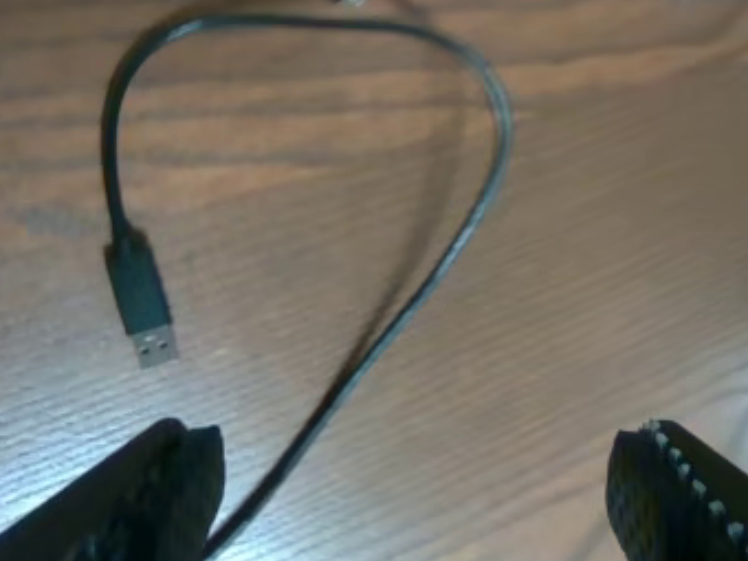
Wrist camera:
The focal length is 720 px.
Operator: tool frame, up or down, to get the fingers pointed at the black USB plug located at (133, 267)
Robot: The gripper should go down.
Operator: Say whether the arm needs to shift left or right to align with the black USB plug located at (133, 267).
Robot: Looks like left.
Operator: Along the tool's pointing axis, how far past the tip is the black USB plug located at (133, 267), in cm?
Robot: Close to 13.6 centimetres.
